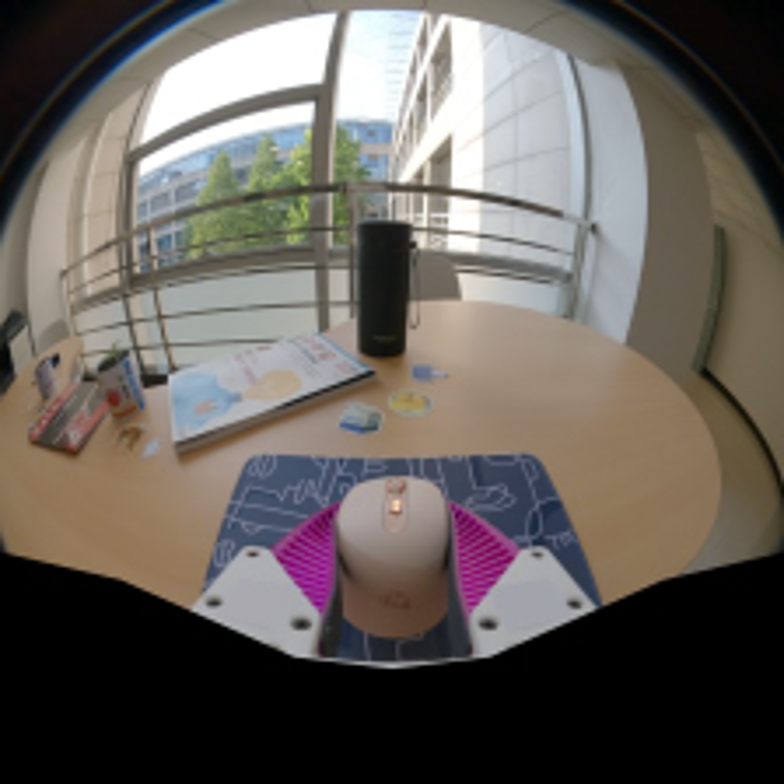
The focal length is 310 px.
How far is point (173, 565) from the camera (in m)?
0.17
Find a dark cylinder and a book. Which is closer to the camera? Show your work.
Dark cylinder: pixel (383, 246), depth: about 40.3 cm
Book: pixel (215, 397), depth: about 36.1 cm
Comparison: 36.1 < 40.3
Closer: book
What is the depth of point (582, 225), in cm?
135.1
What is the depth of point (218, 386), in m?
0.38
